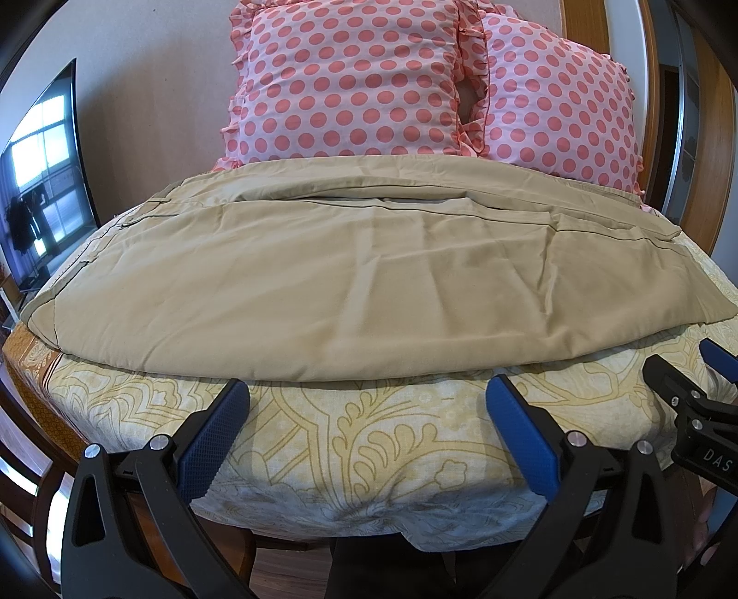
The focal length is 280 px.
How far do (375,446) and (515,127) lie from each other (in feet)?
1.783

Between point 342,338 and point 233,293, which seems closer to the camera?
point 342,338

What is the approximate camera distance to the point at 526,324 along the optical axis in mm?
141

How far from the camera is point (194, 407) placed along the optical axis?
0.108m

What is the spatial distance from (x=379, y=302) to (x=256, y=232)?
0.455 feet

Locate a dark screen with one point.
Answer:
(46,184)

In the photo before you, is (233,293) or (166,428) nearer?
(166,428)

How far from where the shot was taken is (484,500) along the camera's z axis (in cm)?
8.4

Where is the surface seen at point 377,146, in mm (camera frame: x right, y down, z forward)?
(14, -258, 426)

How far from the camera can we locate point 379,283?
167 mm

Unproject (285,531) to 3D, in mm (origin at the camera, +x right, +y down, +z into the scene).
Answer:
(-39, 110, 98)

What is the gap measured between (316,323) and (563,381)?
12.8 centimetres

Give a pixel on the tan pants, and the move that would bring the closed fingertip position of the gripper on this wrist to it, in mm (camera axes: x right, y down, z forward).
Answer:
(351, 286), offset (-10, -44, 37)

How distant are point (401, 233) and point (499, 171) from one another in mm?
278

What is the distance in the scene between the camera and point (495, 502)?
84mm

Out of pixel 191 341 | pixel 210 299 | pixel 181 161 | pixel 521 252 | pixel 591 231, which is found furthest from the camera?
pixel 181 161

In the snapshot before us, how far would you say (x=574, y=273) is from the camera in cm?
18.7

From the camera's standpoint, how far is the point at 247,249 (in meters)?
0.204

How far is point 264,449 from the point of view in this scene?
0.095 meters
